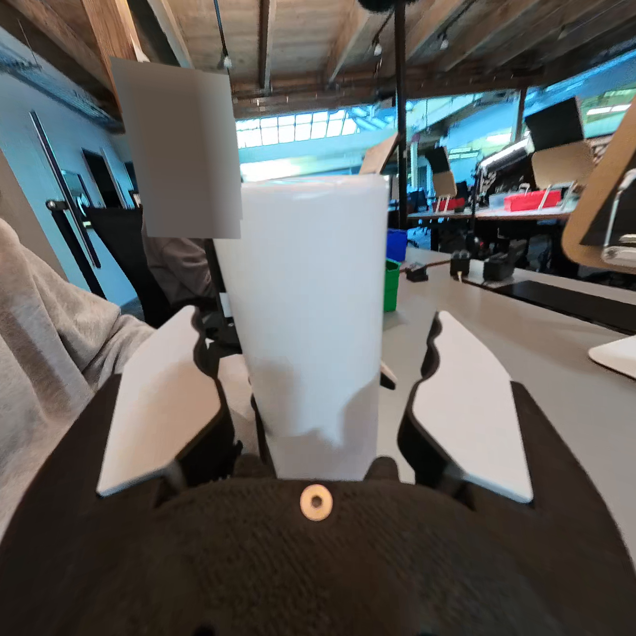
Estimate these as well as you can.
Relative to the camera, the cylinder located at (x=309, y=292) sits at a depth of 10.1 cm.
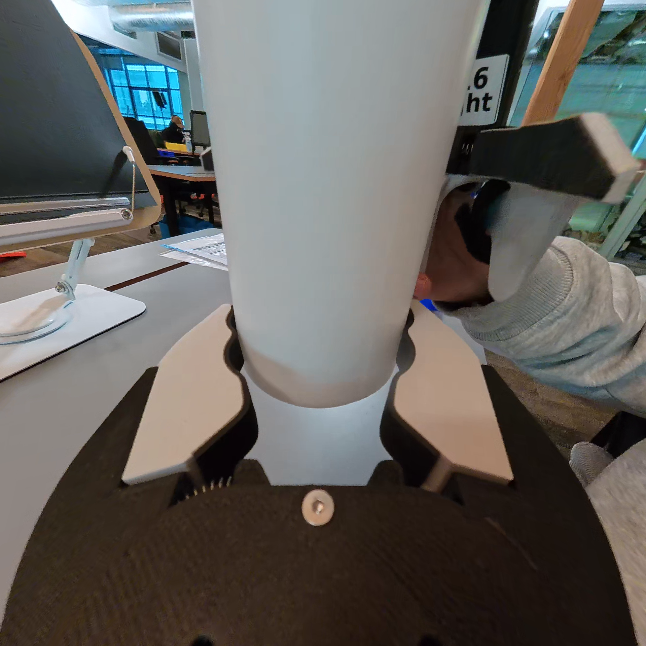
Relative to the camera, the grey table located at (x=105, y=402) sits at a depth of 26.2 cm.
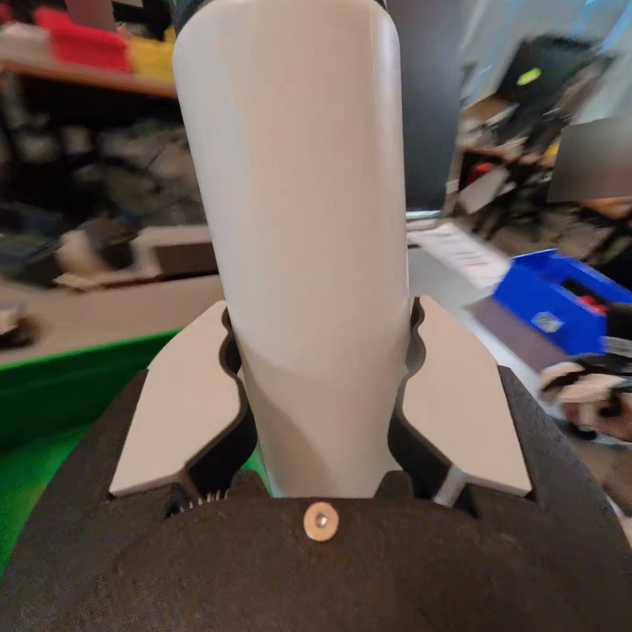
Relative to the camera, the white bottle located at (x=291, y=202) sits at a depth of 8.1 cm.
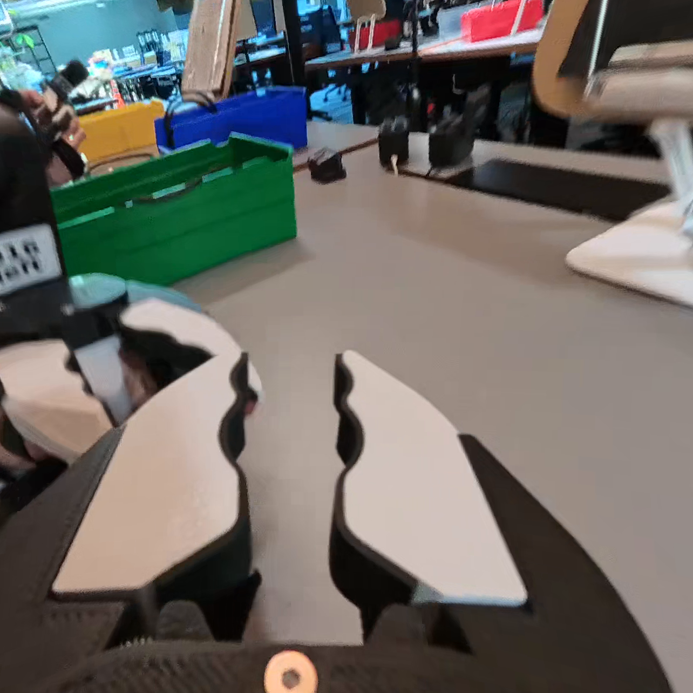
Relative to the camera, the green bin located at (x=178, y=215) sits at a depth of 47.1 cm.
